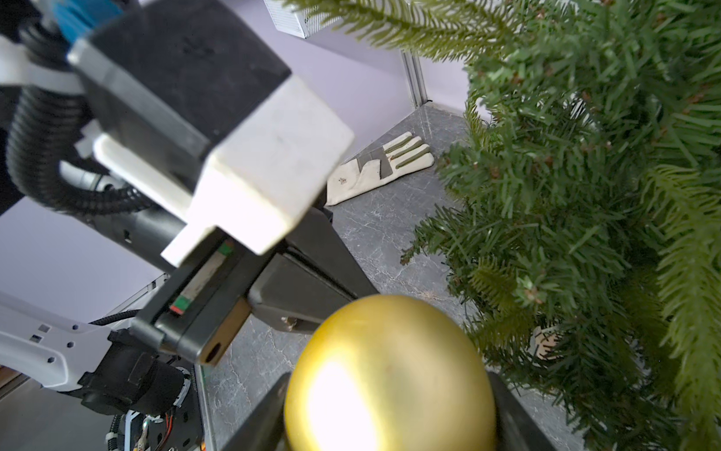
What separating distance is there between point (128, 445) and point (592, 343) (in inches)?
24.08

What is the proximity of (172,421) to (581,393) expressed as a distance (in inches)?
20.76

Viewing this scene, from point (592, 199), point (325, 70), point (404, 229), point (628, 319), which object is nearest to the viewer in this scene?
point (592, 199)

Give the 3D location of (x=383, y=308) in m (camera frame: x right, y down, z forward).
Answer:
(0.007, 0.020, 0.078)

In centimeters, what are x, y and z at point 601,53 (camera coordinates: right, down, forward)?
(8.2, -5.4, 9.3)

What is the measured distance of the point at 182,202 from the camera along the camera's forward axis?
0.254 ft

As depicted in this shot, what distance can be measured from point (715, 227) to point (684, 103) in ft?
0.163

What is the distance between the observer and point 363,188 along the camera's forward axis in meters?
0.645

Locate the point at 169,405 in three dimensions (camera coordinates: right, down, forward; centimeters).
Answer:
(-28.1, 25.0, 46.4)

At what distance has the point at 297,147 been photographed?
64mm

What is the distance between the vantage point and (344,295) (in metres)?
0.132

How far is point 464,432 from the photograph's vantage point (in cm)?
6.2

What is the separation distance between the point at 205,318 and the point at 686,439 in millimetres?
171

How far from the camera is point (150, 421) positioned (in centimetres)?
47.5

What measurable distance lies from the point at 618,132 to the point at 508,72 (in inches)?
3.51

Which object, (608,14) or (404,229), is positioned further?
(404,229)

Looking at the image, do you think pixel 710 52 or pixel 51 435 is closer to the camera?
pixel 710 52

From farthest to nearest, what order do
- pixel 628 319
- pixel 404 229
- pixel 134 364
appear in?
pixel 404 229
pixel 134 364
pixel 628 319

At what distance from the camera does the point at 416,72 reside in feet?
2.488

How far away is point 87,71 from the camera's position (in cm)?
5.6

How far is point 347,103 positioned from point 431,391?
733 millimetres

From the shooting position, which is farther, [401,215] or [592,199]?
[401,215]

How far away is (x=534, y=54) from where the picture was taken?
86mm
